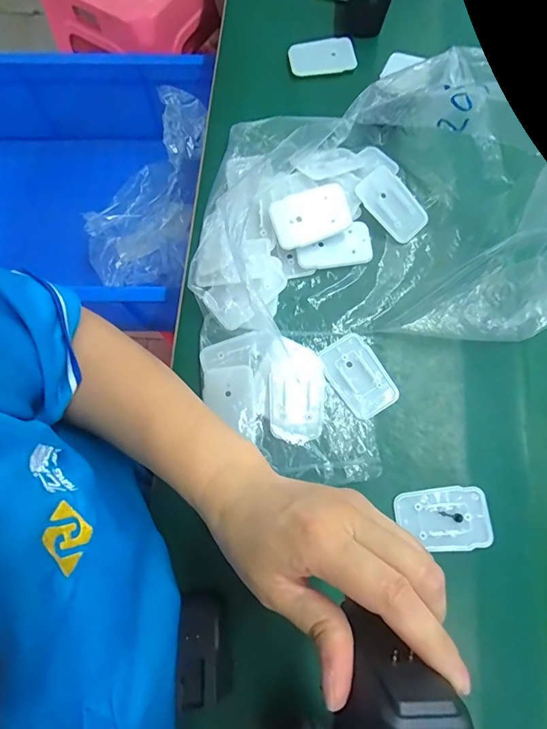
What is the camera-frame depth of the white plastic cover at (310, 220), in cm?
36.1
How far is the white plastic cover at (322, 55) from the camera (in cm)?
43.8
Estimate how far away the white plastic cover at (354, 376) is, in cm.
34.5
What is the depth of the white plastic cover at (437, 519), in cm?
31.5
